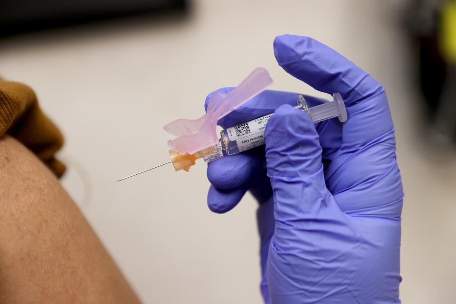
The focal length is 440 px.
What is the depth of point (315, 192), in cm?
20.0
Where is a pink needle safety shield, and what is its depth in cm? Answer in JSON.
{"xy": [215, 111], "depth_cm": 19.5}
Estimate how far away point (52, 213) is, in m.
0.196
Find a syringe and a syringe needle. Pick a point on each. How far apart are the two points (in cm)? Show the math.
Syringe: at (252, 135), depth ~ 20.8 cm
Syringe needle: at (143, 171), depth ~ 19.9 cm
Difference in the image plane ~ 5.2 cm
Depth difference = 20.8 - 19.9 = 0.9 cm
Distance = sqrt(difference in the image plane**2 + depth difference**2) = sqrt(5.2**2 + 0.9**2) = 5.3 cm
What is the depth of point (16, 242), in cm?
18.2
